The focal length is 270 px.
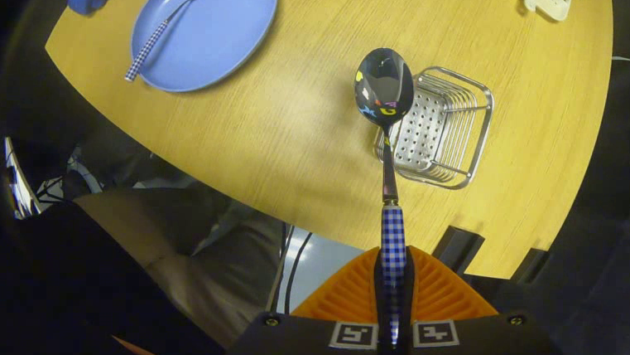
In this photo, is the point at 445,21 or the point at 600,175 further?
the point at 600,175

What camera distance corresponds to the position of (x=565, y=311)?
37.0 centimetres

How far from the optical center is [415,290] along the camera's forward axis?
0.311 ft

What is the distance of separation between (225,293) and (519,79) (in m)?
0.55

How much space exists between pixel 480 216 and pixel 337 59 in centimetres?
29.4

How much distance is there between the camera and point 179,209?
1.799ft

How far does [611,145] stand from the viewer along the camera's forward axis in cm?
33.5

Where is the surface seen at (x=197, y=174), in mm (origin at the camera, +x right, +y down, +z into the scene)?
(-153, 1, 326)

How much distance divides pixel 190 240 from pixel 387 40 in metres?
0.56

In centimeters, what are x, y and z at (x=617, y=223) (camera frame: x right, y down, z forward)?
(64.2, 16.2, 30.7)

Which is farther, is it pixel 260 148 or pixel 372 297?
pixel 260 148

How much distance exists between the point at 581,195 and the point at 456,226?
1.445 ft

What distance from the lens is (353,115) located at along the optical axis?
296mm

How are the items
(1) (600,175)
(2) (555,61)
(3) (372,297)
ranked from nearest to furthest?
(3) (372,297) → (2) (555,61) → (1) (600,175)

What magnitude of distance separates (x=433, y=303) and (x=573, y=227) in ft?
2.17

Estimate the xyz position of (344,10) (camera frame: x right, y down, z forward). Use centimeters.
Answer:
(2.1, -22.8, 26.9)

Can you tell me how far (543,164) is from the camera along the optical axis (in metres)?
0.28

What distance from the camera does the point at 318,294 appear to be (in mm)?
101

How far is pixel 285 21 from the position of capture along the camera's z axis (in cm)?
27.9

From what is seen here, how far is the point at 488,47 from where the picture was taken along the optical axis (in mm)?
260

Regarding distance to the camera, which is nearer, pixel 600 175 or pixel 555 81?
pixel 555 81

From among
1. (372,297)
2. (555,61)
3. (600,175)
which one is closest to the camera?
(372,297)
